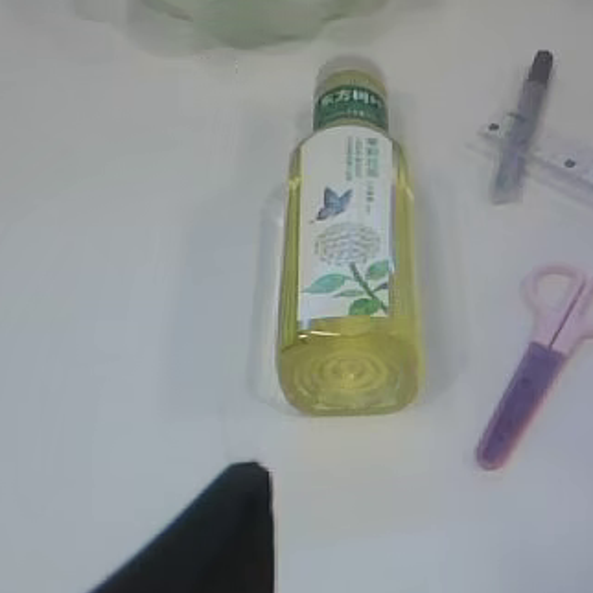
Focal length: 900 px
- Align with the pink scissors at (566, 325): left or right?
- right
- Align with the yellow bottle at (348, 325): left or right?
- left
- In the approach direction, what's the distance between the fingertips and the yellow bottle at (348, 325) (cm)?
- 23.5 centimeters
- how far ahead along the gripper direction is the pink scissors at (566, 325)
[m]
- 0.307 meters
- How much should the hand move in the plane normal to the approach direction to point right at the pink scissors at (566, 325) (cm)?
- right by 6.2 centimeters, down by 10.1 centimeters
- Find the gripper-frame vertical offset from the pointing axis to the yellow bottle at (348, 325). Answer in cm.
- down by 7.0 centimeters
